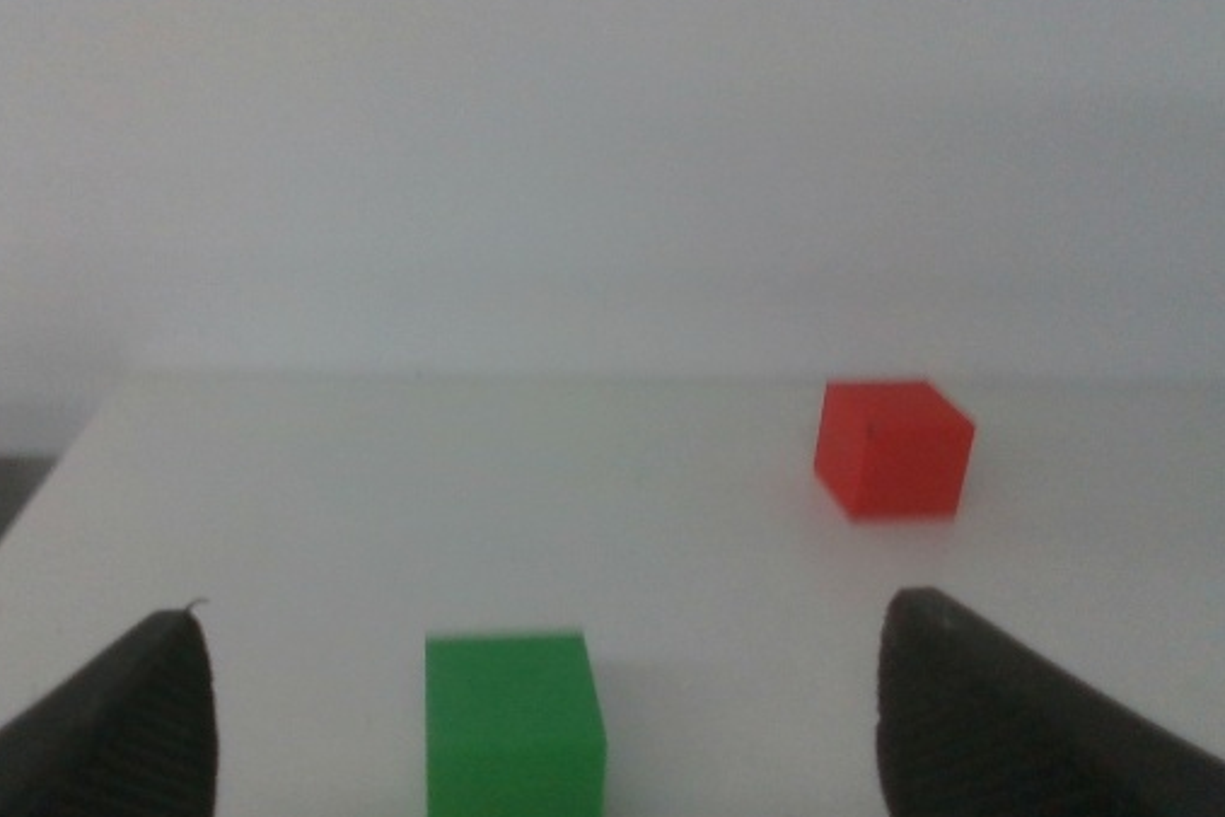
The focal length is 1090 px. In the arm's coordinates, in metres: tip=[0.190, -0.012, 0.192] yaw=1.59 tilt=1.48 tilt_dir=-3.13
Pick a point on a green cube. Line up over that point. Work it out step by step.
Green cube: pixel (513, 728)
Where the gripper would land: below the picture
Gap right in the picture: about 0.003 m
Gap up in the picture: about 0.138 m
Picture right, in the arm's axes = (cos(yaw), sin(yaw)) = (cos(1.59), sin(1.59)) = (-0.019, 1.000)
Picture up, in the arm's axes = (-sin(yaw), cos(yaw)) = (-1.000, -0.019)
Move = gap right * picture right + gap up * picture up = 0.003 * (-0.019, 1.000) + 0.138 * (-1.000, -0.019) = (-0.138, 0.000) m
New position = tip + move = (0.190, -0.012) + (-0.138, 0.000) = (0.052, -0.012) m
Distance to move = sqrt((-0.138)^2 + 0.000^2) = 0.138 m
Lined up to begin with (within 0.02 m)? 0.138 >= 0.02, so no
